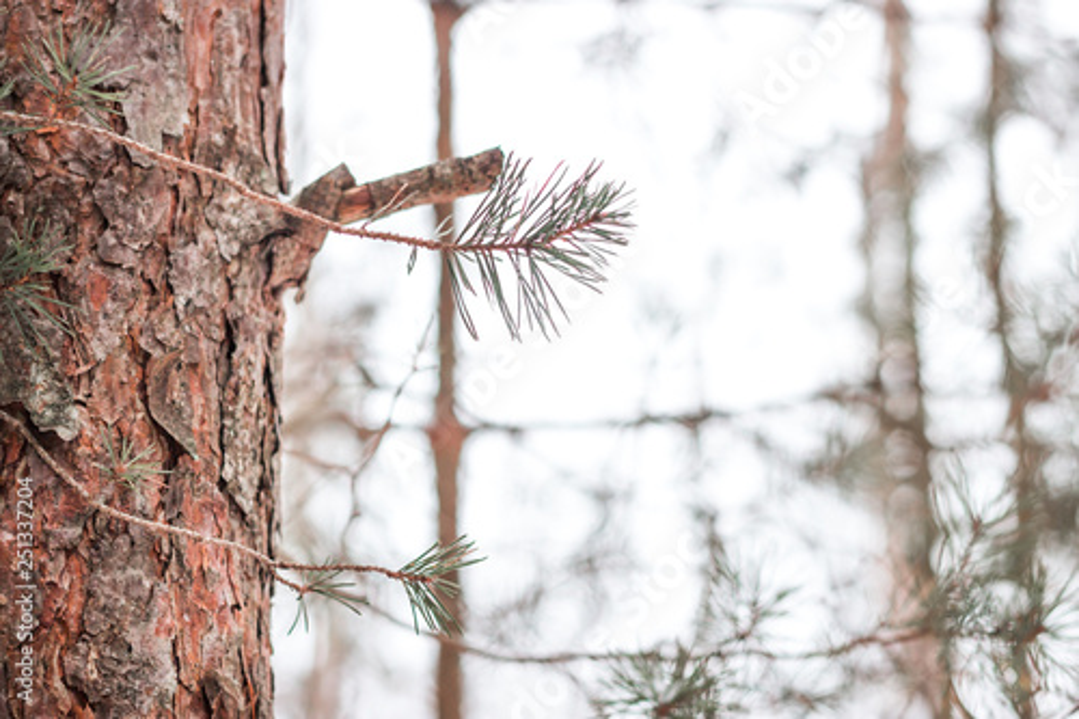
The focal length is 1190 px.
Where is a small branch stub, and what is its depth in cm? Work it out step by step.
Location: (421, 186)
Edges: (337, 210), (501, 165)
Apparent size = sqrt((501 - 337)**2 + (210 - 165)**2) = 170 px
Physical size ~ 9.5 cm
Depth = focal length * physical size / apparent size = 1190 * 9.5 / 170 = 66.5 cm
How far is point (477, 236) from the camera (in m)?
0.627
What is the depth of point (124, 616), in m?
0.621
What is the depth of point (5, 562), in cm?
60.3
